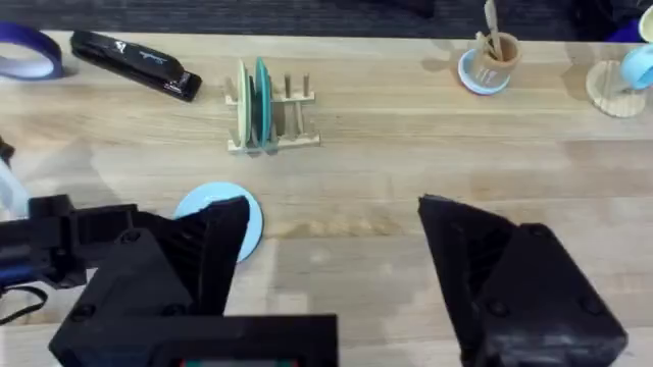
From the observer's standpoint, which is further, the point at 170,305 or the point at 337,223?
the point at 337,223

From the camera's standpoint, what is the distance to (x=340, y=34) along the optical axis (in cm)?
159.0

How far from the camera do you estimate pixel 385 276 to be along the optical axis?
496 mm

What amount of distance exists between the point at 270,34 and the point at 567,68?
1.221 metres

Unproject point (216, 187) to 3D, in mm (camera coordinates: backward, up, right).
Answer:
(-500, -12, -153)

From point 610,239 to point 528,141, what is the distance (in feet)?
0.595

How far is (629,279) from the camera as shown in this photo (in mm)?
526

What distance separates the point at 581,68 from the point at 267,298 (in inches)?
24.17

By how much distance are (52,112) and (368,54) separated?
462 millimetres

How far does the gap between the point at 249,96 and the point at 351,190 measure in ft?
0.626

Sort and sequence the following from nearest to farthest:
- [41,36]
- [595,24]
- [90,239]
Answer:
[90,239], [41,36], [595,24]

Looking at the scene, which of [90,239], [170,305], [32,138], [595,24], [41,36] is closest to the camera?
[170,305]

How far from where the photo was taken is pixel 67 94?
524 millimetres

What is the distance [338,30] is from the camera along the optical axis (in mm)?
1594

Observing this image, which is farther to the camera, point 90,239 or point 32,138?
point 32,138

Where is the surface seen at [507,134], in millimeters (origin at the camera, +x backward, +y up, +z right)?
(-571, 68, 270)

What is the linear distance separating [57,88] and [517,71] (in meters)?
0.694

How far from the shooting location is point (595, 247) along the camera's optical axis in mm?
534

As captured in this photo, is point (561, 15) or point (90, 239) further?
point (561, 15)

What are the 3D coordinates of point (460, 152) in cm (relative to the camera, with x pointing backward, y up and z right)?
(-55.5, 3.9, 19.3)

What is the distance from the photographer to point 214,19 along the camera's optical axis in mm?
1560

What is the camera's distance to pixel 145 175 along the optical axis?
0.503 m

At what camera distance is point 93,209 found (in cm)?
32.8
